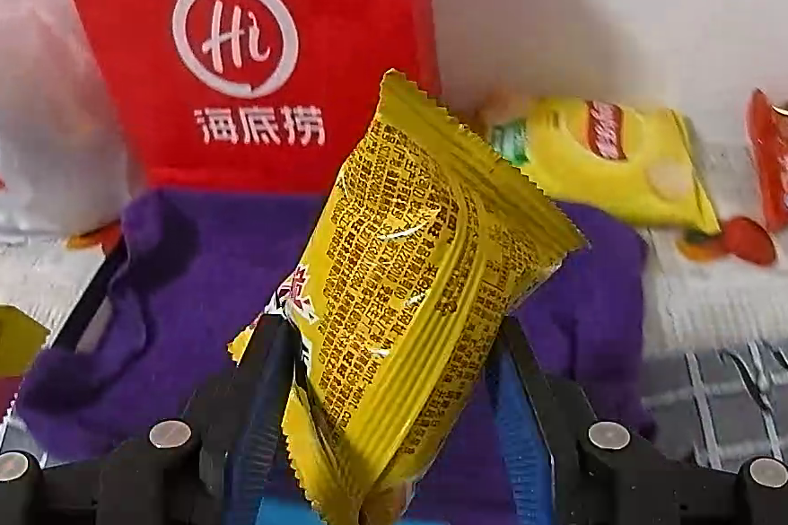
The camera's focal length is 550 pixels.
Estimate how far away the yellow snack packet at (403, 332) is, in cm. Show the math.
True size ≈ 4.1 cm
Opposite edges: (298, 263), (475, 380)
Size in the image = √((475 − 298)² + (380 − 263)²) = 212 px
Distance = focal length × true size / size in the image = 550 × 4.1 / 212 = 10.6 cm
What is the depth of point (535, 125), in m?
0.386
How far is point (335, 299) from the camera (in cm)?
10.2
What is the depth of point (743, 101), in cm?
40.8
